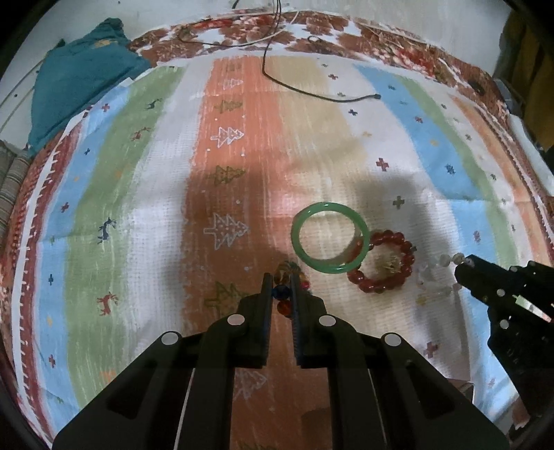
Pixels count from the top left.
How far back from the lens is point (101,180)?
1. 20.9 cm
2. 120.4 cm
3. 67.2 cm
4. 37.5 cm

1

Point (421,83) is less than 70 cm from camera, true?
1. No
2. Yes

2

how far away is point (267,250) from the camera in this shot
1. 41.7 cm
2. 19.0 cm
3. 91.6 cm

2

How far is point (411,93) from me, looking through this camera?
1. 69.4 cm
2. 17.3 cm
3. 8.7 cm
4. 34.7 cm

4

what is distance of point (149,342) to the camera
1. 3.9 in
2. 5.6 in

2

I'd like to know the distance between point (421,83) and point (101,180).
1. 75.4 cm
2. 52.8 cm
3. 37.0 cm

1

